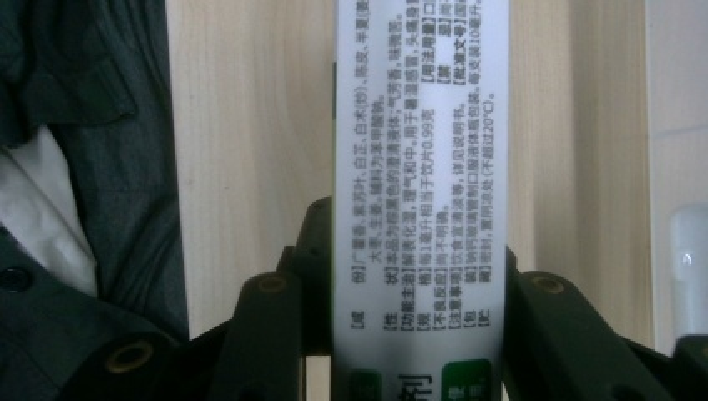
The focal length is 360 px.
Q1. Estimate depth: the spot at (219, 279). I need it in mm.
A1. 161

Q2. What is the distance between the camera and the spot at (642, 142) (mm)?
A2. 170

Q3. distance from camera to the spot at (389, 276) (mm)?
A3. 68

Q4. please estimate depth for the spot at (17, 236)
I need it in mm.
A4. 201

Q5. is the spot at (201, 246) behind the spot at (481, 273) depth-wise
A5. Yep

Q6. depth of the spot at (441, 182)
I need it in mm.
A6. 69

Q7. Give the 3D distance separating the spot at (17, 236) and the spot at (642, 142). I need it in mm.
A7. 329

